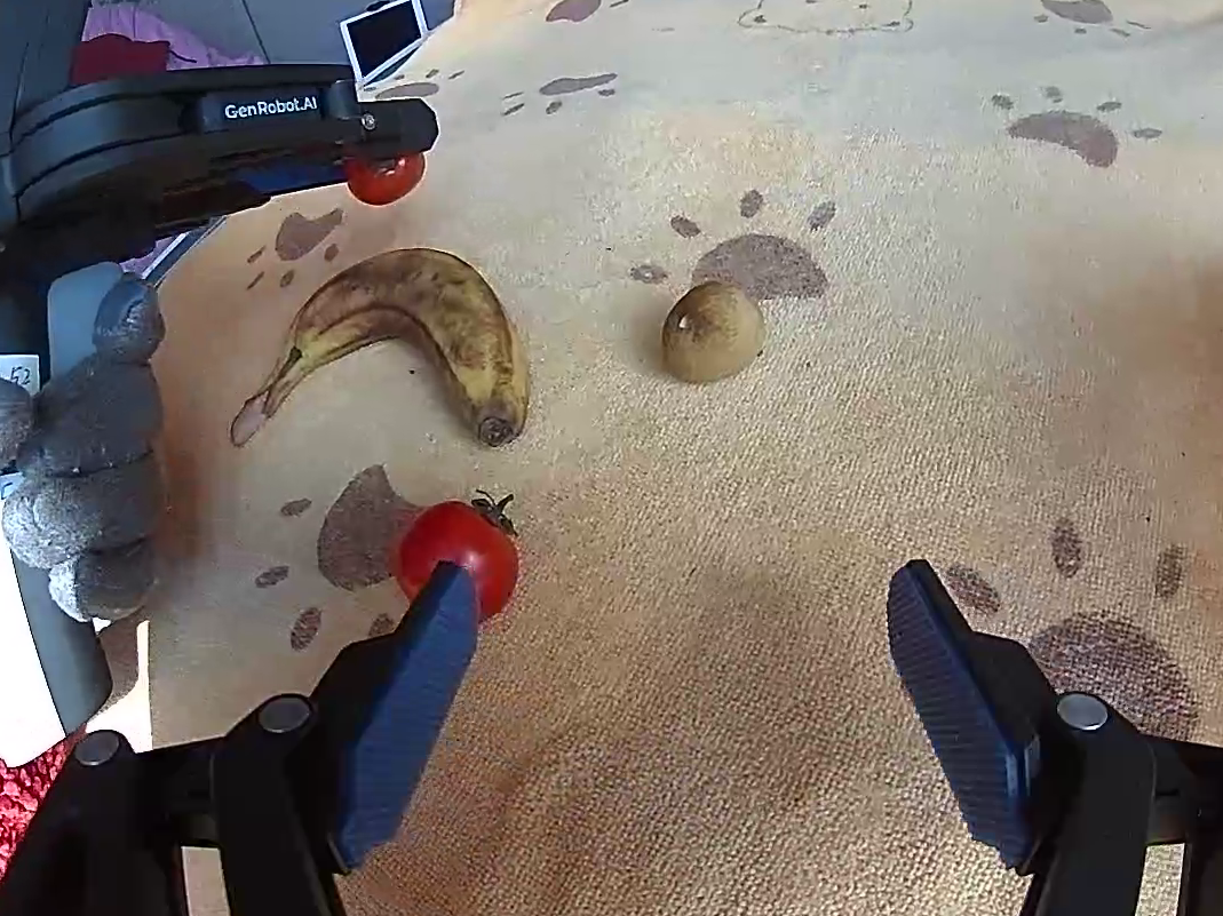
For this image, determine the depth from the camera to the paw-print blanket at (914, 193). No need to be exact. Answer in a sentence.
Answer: Measured from the camera, the paw-print blanket is 9 inches away.
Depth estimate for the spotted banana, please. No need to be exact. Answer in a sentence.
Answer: Looking through the camera, the spotted banana is about 8 inches away.
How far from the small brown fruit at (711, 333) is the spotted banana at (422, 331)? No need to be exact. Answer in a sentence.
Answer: Between the spotted banana and the small brown fruit, the distance is 4 inches.
